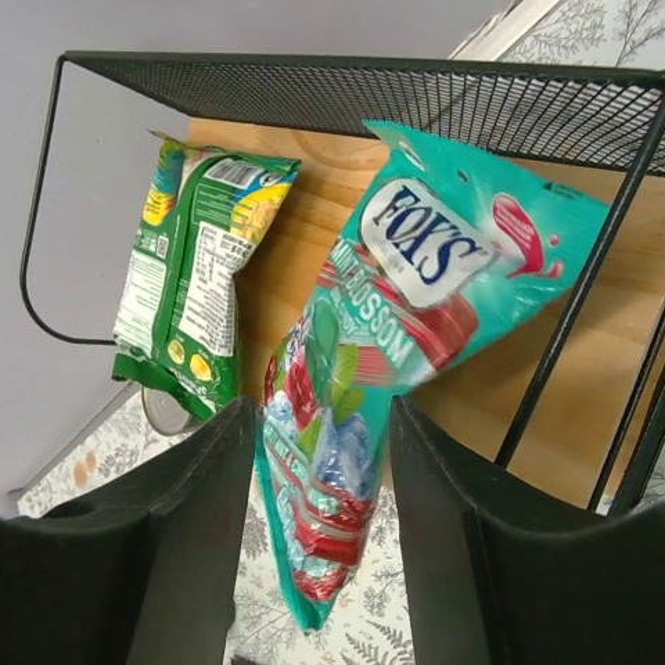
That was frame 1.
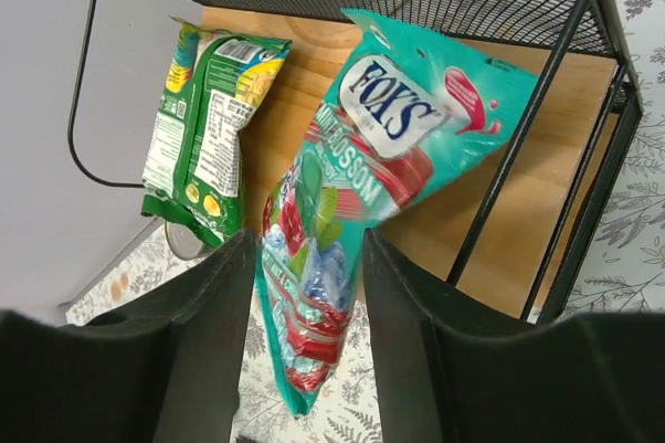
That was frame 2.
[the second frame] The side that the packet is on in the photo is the left.
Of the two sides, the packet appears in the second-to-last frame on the left.
